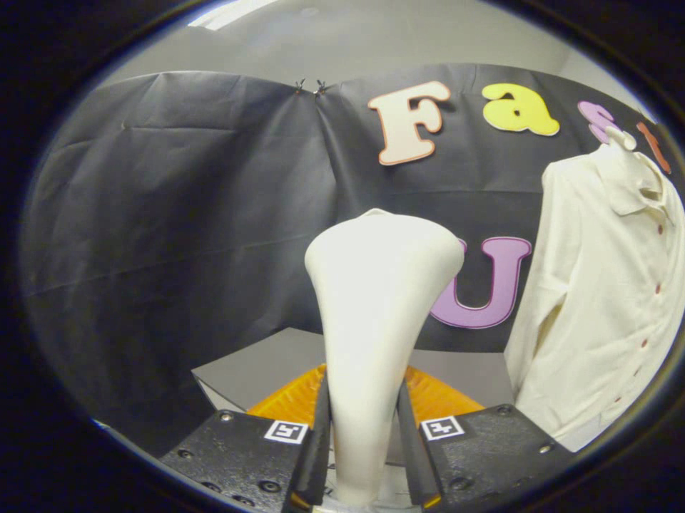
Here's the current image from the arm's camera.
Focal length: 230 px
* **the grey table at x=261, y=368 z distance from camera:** 378 millimetres
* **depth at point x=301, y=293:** 602 millimetres
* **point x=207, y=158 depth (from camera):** 415 millimetres
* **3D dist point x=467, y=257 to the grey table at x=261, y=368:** 566 millimetres
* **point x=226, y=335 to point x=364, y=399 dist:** 511 millimetres
